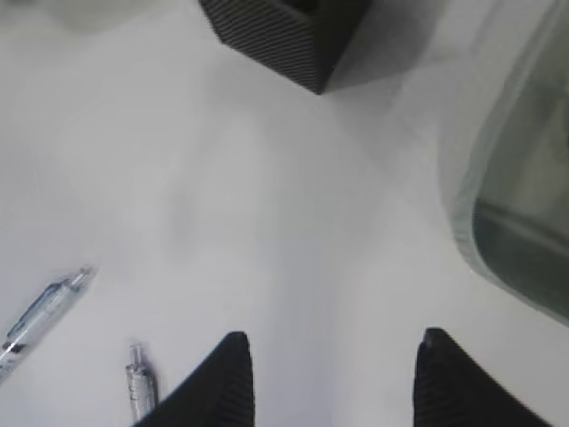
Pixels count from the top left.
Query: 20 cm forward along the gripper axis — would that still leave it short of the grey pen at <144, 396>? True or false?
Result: False
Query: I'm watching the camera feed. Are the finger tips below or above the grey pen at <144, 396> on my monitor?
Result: Above
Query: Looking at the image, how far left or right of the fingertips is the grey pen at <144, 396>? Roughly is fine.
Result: 4 in to the left
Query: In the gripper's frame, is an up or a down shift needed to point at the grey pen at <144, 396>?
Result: Down
